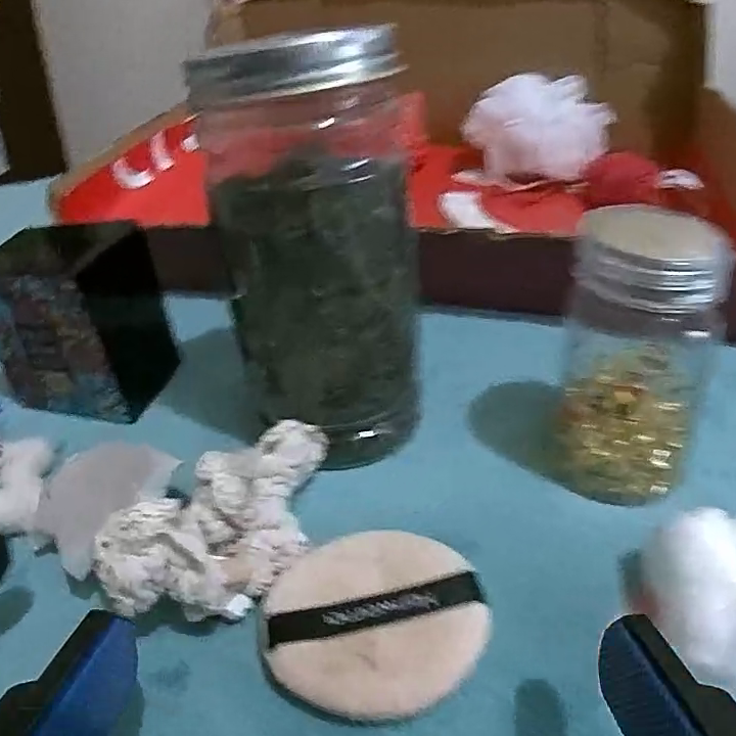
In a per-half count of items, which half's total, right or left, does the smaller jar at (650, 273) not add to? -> left
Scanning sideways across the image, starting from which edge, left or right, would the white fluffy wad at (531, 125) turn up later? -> left
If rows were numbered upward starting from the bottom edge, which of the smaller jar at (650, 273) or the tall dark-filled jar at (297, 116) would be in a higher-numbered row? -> the tall dark-filled jar
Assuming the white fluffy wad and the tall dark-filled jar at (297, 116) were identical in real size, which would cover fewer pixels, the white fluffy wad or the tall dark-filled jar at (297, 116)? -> the white fluffy wad
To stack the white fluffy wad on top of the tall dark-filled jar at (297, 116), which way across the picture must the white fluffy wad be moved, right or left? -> left
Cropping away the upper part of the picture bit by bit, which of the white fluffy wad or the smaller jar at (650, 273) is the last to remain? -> the smaller jar
